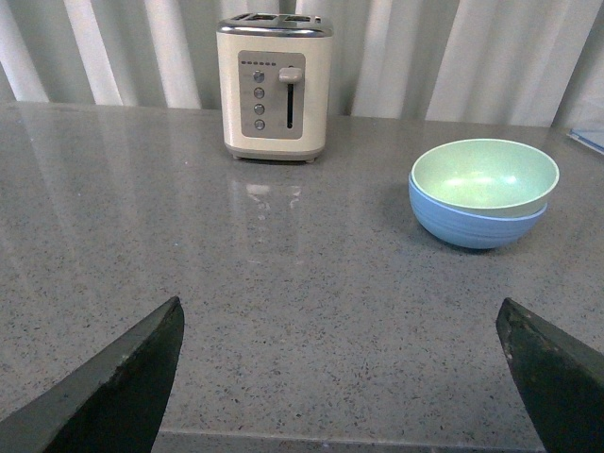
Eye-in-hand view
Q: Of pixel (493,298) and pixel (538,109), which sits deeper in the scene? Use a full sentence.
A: Comparing how far pixel (493,298) and pixel (538,109) are from the camera, the farther is pixel (538,109).
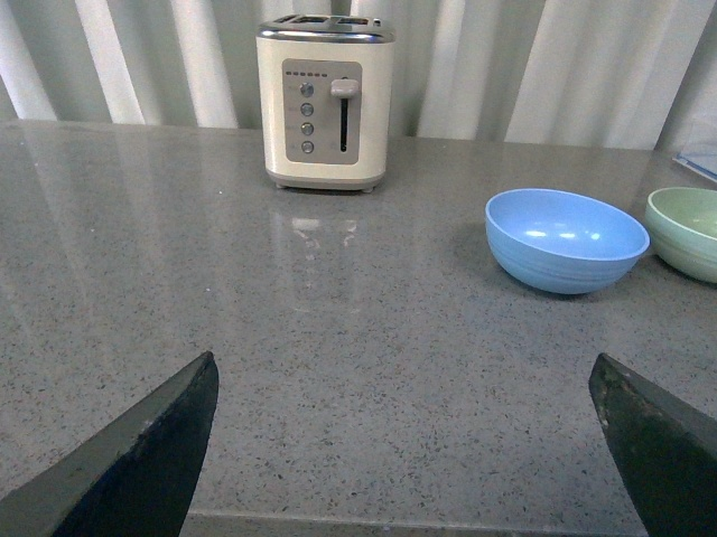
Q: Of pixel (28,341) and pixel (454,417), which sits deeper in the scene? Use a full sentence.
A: Comparing how far pixel (28,341) and pixel (454,417) are from the camera, the farther is pixel (28,341).
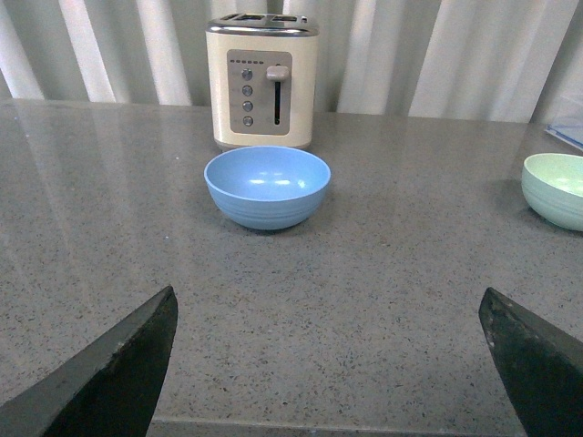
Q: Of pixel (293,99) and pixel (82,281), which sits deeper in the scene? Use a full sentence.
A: Comparing how far pixel (293,99) and pixel (82,281) are from the camera, the farther is pixel (293,99).
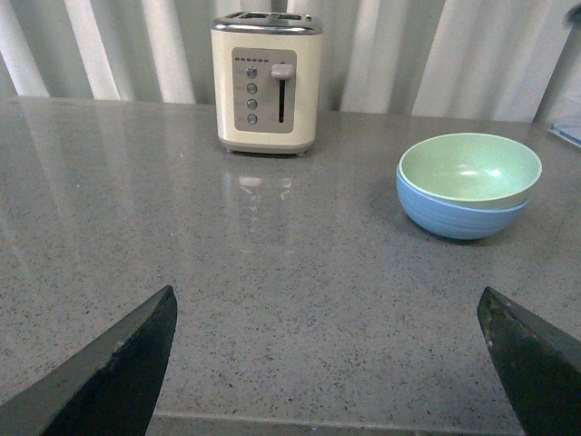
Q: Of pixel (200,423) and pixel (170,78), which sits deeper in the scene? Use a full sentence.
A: Comparing how far pixel (200,423) and pixel (170,78) are from the camera, the farther is pixel (170,78).
